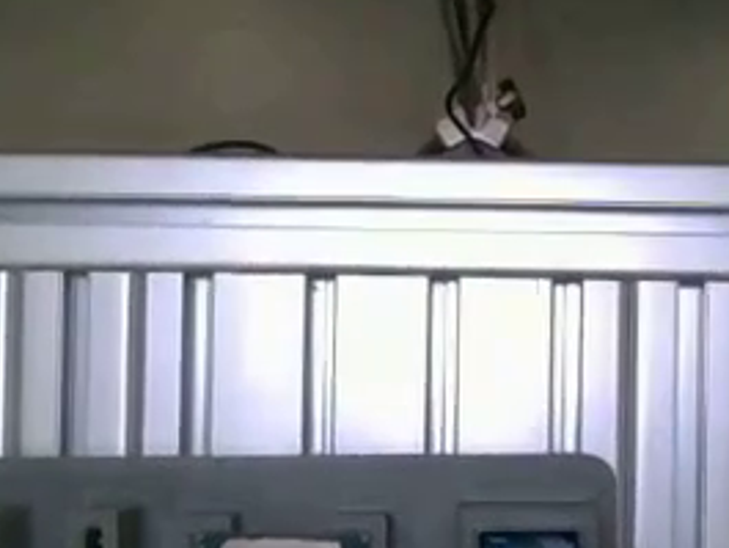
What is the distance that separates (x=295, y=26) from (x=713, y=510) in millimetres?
1003

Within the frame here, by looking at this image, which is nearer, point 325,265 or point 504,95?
point 325,265

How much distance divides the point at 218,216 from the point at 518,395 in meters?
0.112

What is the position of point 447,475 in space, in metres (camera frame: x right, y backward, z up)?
(0.026, -0.331, -0.062)

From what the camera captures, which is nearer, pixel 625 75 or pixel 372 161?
pixel 372 161

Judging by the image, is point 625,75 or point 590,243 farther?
point 625,75

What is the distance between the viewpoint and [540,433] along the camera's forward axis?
33.7cm

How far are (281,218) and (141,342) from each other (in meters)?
0.060

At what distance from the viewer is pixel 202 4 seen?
126.4 centimetres

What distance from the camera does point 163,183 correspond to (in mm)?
361

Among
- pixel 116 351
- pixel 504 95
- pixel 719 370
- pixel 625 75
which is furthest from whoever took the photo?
pixel 625 75

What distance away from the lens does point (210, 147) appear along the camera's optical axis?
4.042 ft

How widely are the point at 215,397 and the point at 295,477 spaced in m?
0.037

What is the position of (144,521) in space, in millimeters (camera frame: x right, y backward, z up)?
(-68, -338, -77)

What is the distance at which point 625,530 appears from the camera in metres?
0.329

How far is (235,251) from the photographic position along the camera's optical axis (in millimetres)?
355

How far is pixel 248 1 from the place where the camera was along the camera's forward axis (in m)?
1.259

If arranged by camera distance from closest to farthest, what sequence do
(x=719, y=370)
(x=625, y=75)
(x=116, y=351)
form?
1. (x=719, y=370)
2. (x=116, y=351)
3. (x=625, y=75)

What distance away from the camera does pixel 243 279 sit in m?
0.355

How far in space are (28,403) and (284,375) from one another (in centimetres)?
8.2

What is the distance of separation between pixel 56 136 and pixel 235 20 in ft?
0.769

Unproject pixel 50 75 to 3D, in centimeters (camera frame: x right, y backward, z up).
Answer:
(-34.1, -126.9, 21.4)

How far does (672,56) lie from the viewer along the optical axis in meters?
1.186
